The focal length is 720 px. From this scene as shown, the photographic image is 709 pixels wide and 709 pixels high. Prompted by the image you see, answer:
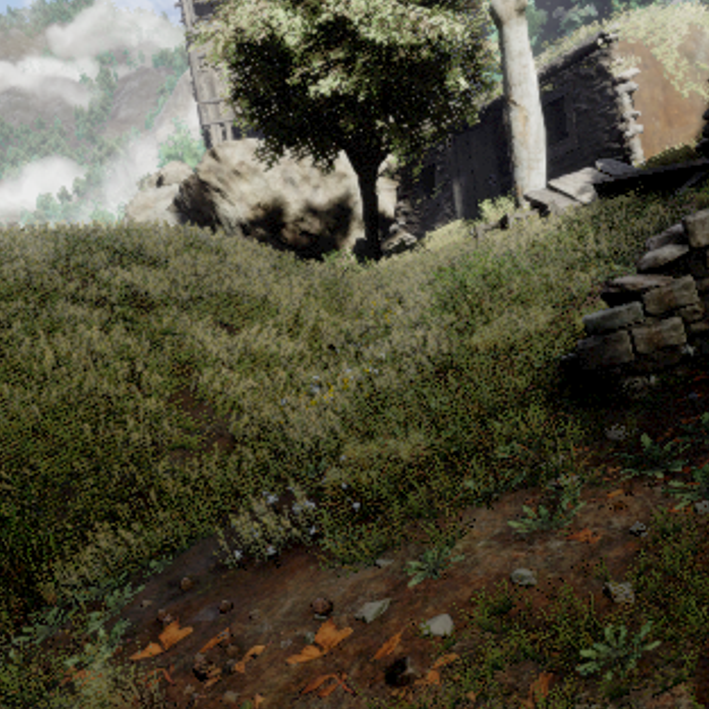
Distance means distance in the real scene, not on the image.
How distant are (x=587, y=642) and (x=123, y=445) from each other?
3.61 metres

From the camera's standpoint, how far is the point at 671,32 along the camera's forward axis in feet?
53.2

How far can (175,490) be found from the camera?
439cm

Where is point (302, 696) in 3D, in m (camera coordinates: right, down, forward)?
(-0.16, 1.04, 2.05)

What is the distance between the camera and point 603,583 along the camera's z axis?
6.65ft

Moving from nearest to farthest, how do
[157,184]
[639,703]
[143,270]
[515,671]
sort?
[639,703], [515,671], [143,270], [157,184]

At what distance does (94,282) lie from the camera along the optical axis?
714 cm

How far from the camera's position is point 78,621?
10.2 feet

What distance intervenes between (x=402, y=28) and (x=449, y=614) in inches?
480

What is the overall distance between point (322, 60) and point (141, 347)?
1031 centimetres

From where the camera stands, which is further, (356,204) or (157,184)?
(157,184)

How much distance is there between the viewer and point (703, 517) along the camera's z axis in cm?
211

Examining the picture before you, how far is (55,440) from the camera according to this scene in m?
4.59

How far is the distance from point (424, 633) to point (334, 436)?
7.59 ft

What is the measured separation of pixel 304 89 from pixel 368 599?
1396 cm

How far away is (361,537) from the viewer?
296cm

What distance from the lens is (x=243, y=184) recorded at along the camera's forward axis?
2395 centimetres

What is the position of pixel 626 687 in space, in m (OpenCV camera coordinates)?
(0.63, 0.78, 1.59)

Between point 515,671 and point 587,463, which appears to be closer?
point 515,671

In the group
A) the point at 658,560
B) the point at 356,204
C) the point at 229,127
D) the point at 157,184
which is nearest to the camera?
the point at 658,560

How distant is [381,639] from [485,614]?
40 centimetres

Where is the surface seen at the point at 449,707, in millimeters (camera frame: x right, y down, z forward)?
(243, 905, 1735)

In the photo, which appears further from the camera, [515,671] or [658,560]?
[658,560]
